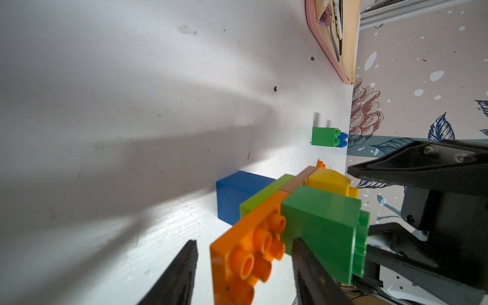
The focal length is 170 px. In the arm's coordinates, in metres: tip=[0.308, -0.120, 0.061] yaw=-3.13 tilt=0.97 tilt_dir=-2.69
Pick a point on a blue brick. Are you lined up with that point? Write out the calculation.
Blue brick: at (237, 195)
Spot straight below the gripper: (243, 246)
Gap right in the picture ≈ 0.026 m (measured in the arm's xy plane; from this camera angle, the point appears left of the landing spot)
Gap up in the picture ≈ 0.014 m
Picture right, in the arm's axes = (cos(yaw), sin(yaw)) = (cos(-3.13), sin(-3.13)) = (-1.000, -0.012)
Picture up, in the arm's axes = (-sin(yaw), cos(yaw)) = (0.012, -1.000)
Move = gap right × picture right + gap up × picture up = 0.026 × (-1.000, -0.012) + 0.014 × (0.012, -1.000) = (-0.026, -0.014) m
Goal = tip + move = (0.308, -0.120) + (-0.026, -0.014) = (0.282, -0.134) m
Distance to move = √((-0.026)² + (-0.014)²) = 0.030 m
Lined up (within 0.02 m)? 0.030 ≥ 0.02, so no
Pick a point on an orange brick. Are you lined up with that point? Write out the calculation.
Orange brick: at (246, 253)
Spot straight below the gripper: (243, 246)
Gap right in the picture ≈ -0.015 m
Gap up in the picture ≈ 0.010 m (measured in the arm's xy plane; from this camera angle, the point appears below the landing spot)
Picture right, in the arm's axes = (cos(yaw), sin(yaw)) = (cos(-3.13), sin(-3.13)) = (-1.000, -0.012)
Picture up, in the arm's axes = (-sin(yaw), cos(yaw)) = (0.012, -1.000)
Move = gap right × picture right + gap up × picture up = -0.015 × (-1.000, -0.012) + 0.010 × (0.012, -1.000) = (0.015, -0.010) m
Goal = tip + move = (0.308, -0.120) + (0.015, -0.010) = (0.323, -0.130) m
Distance to move = √(0.015² + (-0.010)²) = 0.018 m
Lined up (within 0.02 m)? 0.018 < 0.02, so yes
